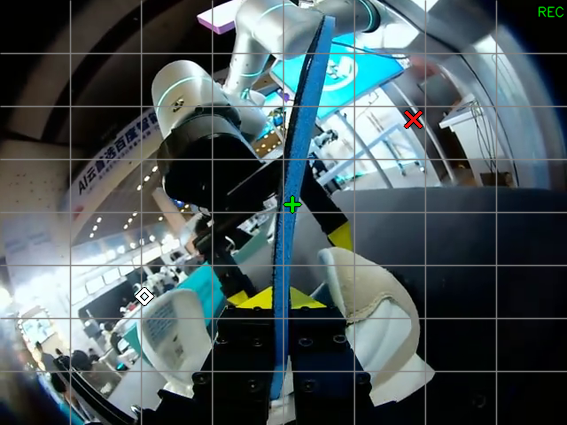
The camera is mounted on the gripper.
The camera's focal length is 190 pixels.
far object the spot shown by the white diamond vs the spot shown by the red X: spot shown by the white diamond
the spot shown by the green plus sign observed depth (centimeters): 7.1
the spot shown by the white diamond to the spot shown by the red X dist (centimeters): 654.1
